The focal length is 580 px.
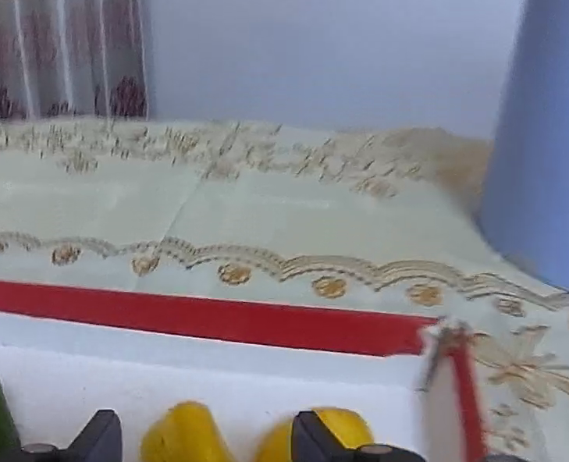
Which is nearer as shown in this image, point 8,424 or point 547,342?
point 8,424

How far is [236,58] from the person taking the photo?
3.875 ft

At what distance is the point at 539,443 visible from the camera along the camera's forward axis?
21.7 cm

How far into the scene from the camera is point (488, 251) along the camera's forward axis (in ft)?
1.20

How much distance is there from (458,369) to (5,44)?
109.8 cm

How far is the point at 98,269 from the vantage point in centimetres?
31.8

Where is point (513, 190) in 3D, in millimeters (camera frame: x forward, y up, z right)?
(349, 28, 146)

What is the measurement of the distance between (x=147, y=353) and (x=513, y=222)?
0.783 feet

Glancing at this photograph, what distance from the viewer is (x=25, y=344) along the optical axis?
0.816 feet

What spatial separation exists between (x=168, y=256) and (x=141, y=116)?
3.512 feet

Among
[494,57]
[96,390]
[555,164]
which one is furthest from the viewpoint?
[494,57]

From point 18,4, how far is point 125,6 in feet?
0.86

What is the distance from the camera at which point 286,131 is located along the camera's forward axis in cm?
55.0

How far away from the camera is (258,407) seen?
0.751 ft

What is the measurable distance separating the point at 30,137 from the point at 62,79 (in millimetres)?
724

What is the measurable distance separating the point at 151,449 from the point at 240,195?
25.0cm

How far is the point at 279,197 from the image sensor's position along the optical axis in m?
0.42

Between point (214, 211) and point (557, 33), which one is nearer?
point (557, 33)

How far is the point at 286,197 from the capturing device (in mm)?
418

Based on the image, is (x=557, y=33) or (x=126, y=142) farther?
(x=126, y=142)

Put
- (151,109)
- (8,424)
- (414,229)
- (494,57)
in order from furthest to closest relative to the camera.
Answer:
(151,109) → (494,57) → (414,229) → (8,424)

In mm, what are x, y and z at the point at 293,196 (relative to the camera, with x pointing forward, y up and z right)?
(419, 25, 6)

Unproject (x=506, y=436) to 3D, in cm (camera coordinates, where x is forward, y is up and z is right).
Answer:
(22.1, -8.3, 9.6)
